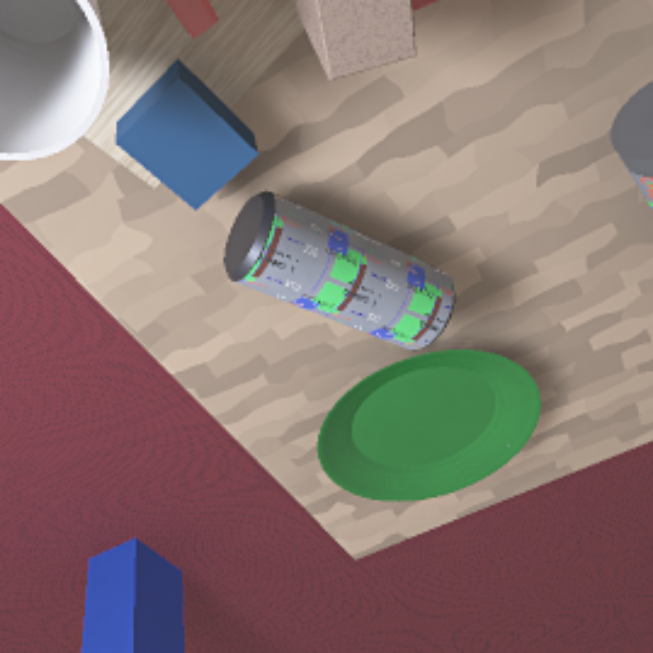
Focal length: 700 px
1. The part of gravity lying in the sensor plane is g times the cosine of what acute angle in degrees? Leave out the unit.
48
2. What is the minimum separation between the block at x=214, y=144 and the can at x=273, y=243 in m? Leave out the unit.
0.02
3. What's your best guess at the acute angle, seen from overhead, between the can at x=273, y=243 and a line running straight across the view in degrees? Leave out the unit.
33
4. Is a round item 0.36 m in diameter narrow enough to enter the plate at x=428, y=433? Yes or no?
No
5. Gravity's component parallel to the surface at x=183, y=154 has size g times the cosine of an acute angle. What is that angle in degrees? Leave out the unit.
90
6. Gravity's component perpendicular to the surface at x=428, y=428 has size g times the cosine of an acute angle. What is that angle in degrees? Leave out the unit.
0
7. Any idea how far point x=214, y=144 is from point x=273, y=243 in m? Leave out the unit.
0.06
